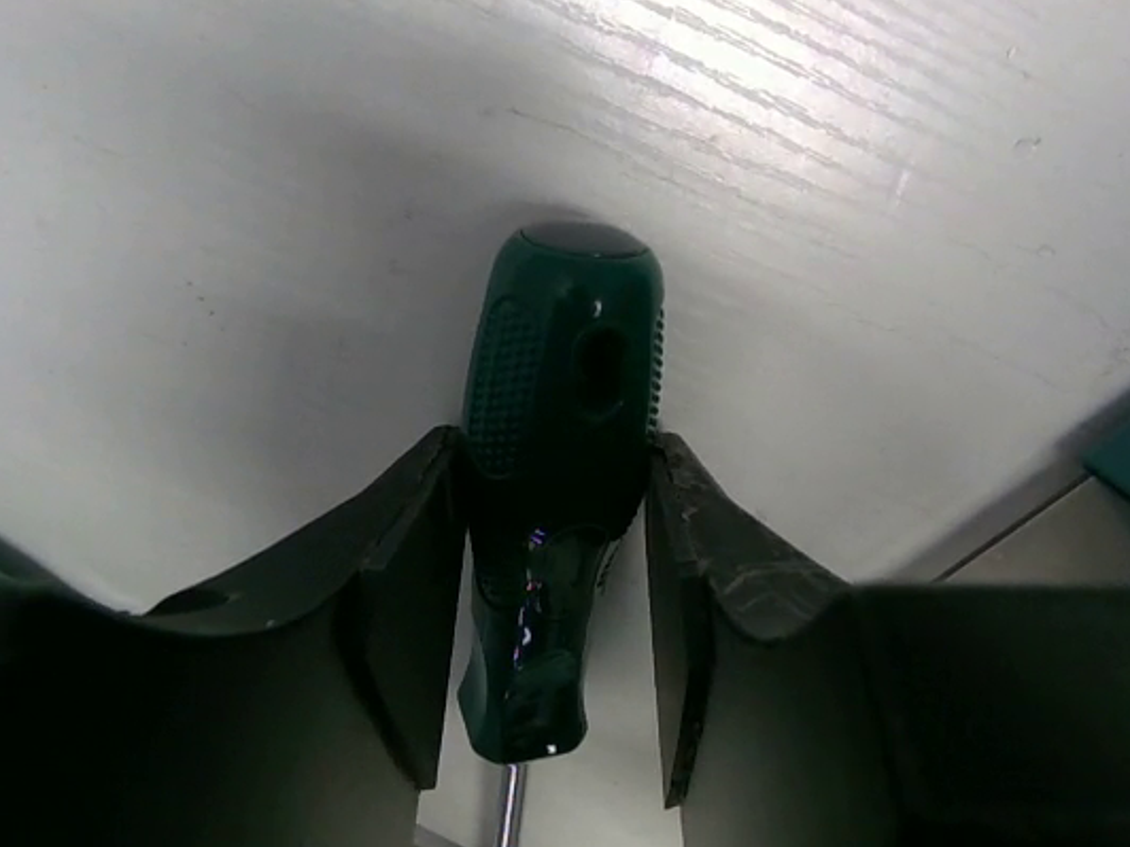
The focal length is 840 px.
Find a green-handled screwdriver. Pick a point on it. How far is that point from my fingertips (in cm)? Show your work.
Where the fingertips would meet: pixel (557, 450), depth ≈ 14.9 cm
Green-handled screwdriver: pixel (563, 385), depth ≈ 12.2 cm
Forward = object depth - fingertip depth = 12.2 - 14.9 = -2.7 cm
Right of the fingertips ≈ 0.2 cm
Down from the fingertips ≈ -1.3 cm
Distance = √(forward² + right² + down²) = √((-2.7)² + 0.2² + (-1.3)²) = 3.0 cm
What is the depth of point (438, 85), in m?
0.127
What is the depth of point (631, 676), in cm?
16.8
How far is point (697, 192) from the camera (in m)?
0.136
